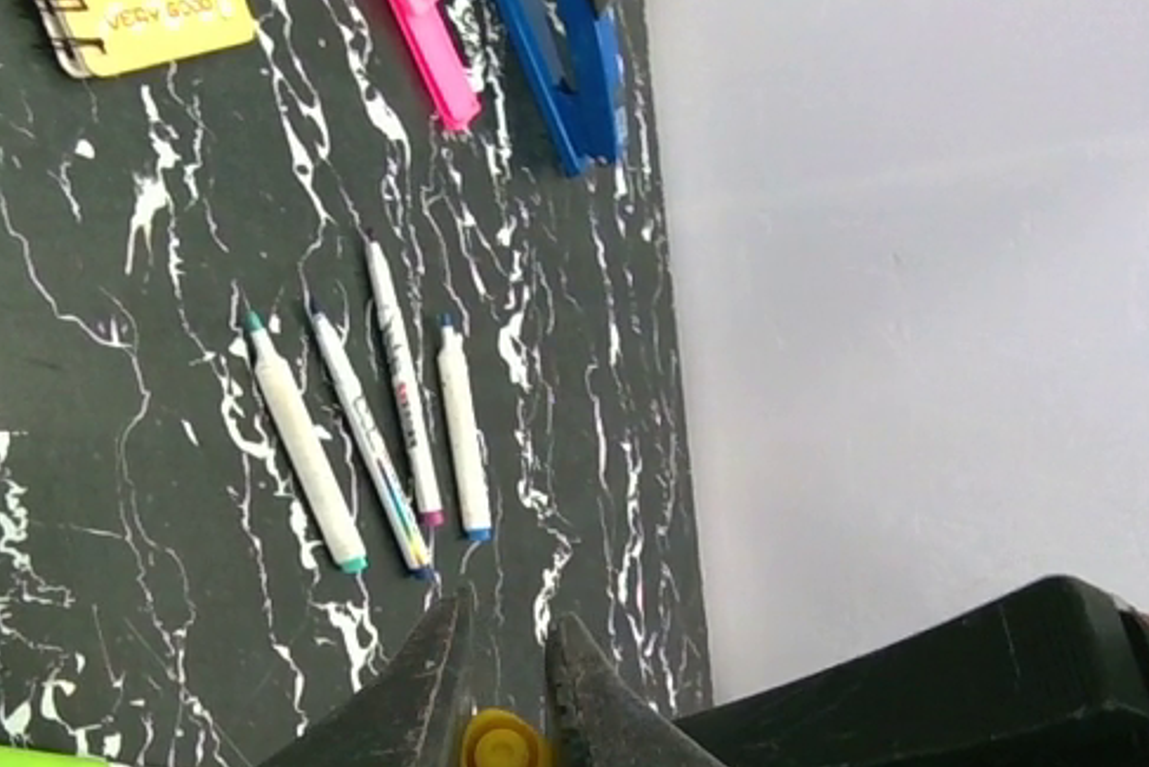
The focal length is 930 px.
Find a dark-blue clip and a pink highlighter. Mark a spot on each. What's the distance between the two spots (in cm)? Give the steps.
Dark-blue clip: pixel (576, 90), depth ≈ 52.5 cm
Pink highlighter: pixel (451, 90), depth ≈ 44.4 cm
Gap across the image ≈ 7.4 cm
Depth gap = 52.5 − 44.4 = 8.1 cm
Total distance = √(gap across the image² + depth gap²) = √(7.4² + 8.1²) = 11.0 cm
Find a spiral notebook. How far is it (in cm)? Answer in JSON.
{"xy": [130, 1], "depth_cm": 28.9}
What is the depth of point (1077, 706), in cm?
12.3
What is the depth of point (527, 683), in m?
0.52
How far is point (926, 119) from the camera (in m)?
0.62
